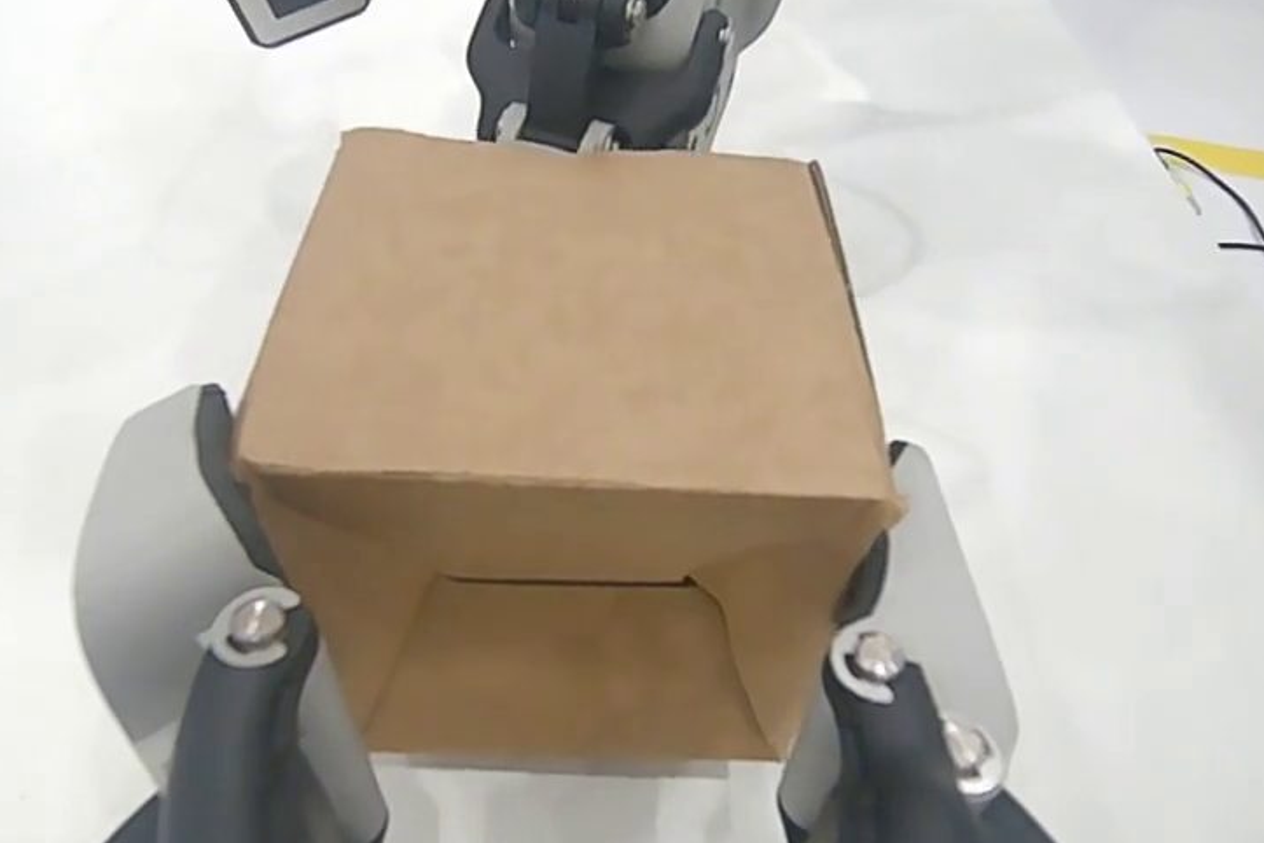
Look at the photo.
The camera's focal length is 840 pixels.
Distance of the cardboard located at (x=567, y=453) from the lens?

0.095 m

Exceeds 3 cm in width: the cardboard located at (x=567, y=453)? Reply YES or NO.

YES

